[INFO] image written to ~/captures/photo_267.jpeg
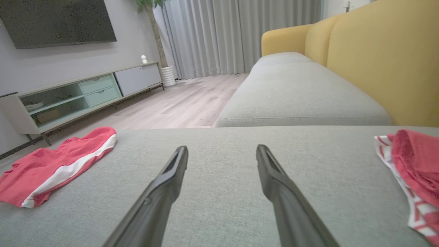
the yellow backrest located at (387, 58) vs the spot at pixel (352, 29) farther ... The spot at pixel (352, 29)
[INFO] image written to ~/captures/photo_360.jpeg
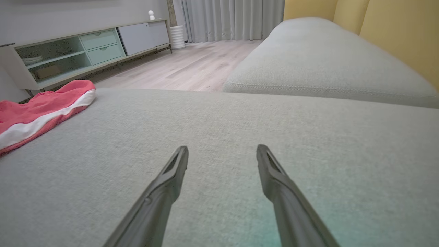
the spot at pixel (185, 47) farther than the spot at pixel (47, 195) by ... 306 cm
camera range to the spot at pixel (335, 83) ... 40 cm
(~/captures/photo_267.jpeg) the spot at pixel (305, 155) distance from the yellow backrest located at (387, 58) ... 58 cm
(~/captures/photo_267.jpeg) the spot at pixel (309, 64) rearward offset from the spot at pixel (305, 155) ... 92 cm
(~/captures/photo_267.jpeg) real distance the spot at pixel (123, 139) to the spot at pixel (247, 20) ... 355 cm
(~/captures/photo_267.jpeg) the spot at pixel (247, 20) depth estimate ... 313 cm
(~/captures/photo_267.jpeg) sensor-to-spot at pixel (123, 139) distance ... 46 cm
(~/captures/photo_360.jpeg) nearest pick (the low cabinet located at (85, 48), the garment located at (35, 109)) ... The garment
